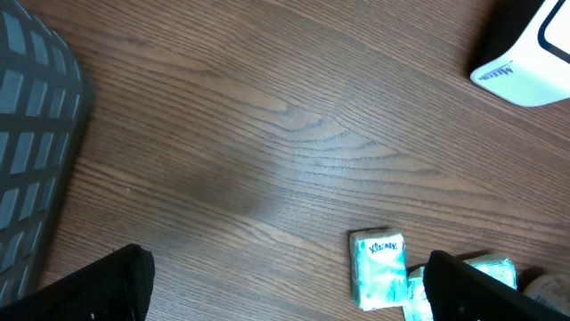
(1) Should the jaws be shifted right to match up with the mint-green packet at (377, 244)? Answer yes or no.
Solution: yes
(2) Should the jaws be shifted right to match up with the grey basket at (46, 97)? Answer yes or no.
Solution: no
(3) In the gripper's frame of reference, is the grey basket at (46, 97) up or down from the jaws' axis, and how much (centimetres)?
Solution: The TCP, moving up or down in the gripper's own frame to center on the grey basket at (46, 97), needs to go 2.8 centimetres up.
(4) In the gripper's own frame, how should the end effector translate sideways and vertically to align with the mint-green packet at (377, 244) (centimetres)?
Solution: It's 9.0 centimetres right and 12.7 centimetres down in the gripper's frame.
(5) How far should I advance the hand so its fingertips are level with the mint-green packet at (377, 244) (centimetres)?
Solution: 15.0 centimetres ahead.
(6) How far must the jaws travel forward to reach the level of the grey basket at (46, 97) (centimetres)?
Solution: Approximately 11.4 centimetres.
